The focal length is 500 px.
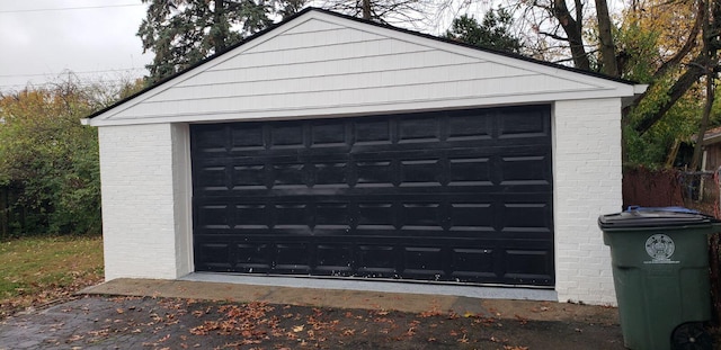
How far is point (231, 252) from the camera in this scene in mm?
6996

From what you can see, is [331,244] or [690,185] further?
[690,185]

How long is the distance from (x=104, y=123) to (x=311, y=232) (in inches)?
132

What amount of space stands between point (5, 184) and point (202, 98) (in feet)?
29.9

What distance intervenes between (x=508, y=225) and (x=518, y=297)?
2.71 ft

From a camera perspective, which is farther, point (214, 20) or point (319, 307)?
point (214, 20)

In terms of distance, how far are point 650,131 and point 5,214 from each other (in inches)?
704

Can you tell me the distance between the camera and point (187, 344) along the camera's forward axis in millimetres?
4539

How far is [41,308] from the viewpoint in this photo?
5914 mm

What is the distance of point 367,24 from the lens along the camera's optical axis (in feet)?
20.1

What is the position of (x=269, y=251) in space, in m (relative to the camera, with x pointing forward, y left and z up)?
(6.84, 1.23, -1.04)

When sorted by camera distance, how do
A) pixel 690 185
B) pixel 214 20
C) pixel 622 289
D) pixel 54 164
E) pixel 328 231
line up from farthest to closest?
pixel 214 20, pixel 54 164, pixel 690 185, pixel 328 231, pixel 622 289

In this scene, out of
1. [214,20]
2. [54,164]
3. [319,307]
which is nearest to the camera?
[319,307]

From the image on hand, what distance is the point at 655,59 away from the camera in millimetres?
11969

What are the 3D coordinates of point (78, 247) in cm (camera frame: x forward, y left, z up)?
(1126, 630, -161)

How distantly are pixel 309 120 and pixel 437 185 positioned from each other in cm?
188

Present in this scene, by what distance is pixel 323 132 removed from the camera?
6.57 metres

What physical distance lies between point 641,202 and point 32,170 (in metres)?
14.1

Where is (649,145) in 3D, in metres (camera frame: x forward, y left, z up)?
(16.11, -9.23, 0.94)

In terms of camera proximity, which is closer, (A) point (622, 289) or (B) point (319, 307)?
(A) point (622, 289)

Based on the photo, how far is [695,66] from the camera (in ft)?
36.1

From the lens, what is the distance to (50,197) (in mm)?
13039

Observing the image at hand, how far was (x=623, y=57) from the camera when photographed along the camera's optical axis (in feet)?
37.9
